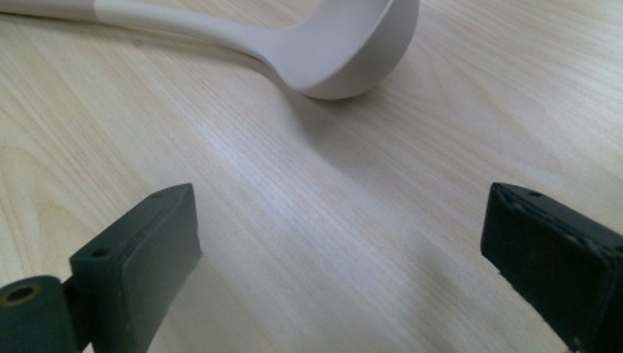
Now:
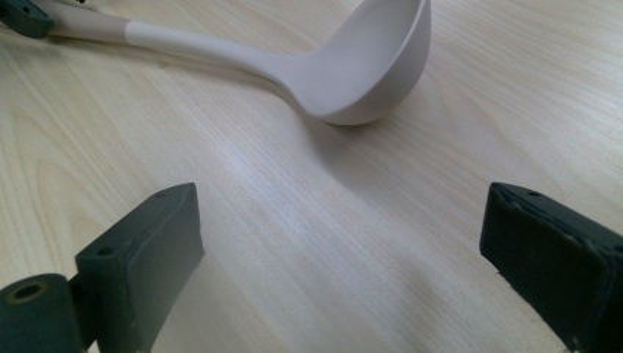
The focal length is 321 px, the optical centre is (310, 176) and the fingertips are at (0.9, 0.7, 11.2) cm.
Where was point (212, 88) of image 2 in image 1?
[190, 67]
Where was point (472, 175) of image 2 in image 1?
[466, 150]
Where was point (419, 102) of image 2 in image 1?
[408, 75]
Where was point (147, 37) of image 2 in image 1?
[119, 13]
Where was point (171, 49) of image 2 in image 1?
[145, 25]
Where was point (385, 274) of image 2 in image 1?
[376, 255]
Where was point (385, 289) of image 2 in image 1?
[376, 270]
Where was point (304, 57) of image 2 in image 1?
[287, 31]
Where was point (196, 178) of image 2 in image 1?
[173, 161]
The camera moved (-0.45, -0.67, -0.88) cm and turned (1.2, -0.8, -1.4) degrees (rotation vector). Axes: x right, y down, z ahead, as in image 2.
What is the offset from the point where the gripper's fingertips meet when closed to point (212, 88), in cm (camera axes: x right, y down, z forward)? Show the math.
Same point in image 1: (190, 67)
Lens distortion: small
With the camera's turn undone = (190, 67) rotated by (-1.2, 0.8, 1.4) degrees = (198, 72)
Shift in y = 72 - 88 = -16 px
Pixels from centre = 72 - 176 = -104 px
Depth = (focal length · move down - pixels from centre · move ahead) / shift = (321 · (-0.67) - (-104) · (-0.88)) / (-16) = (-215.07 - 91.52) / (-16) = -306.59 / (-16) = 19.2 cm
Right of the camera = (x - centre x) · depth / focal length = (212 - 310) · 19.2 / 321 = -5.9 cm
Down from the camera = (y - centre y) · depth / focal length = (88 - 176) · 19.2 / 321 = -5.3 cm
From the fingertips = (right, down, depth) - fingertips = (-5.9, -5.3, 19.2) - (0.9, 0.7, 11.2) = (-6.8, -6.0, 8.0) cm
If I closed now, would that point be between the fingertips? no
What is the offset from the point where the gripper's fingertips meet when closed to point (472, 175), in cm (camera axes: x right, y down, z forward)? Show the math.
Same point in image 1: (466, 150)
Lens distortion: small
With the camera's turn undone = (466, 150) rotated by (-1.2, 0.8, 1.4) degrees = (472, 160)
Shift in y = 160 - 175 = -15 px
Pixels from centre = 160 - 176 = -16 px
Depth = (focal length · move down - pixels from centre · move ahead) / shift = (321 · (-0.67) - (-16) · (-0.88)) / (-15) = (-215.07 - 14.08) / (-15) = -229.15 / (-15) = 15.3 cm
Right of the camera = (x - centre x) · depth / focal length = (472 - 310) · 15.3 / 321 = 7.7 cm
Down from the camera = (y - centre y) · depth / focal length = (175 - 176) · 15.3 / 321 = 0.0 cm
From the fingertips = (right, down, depth) - fingertips = (7.7, 0.0, 15.3) - (0.9, 0.7, 11.2) = (6.8, -0.7, 4.1) cm
If I closed now, would that point be between the fingertips? no
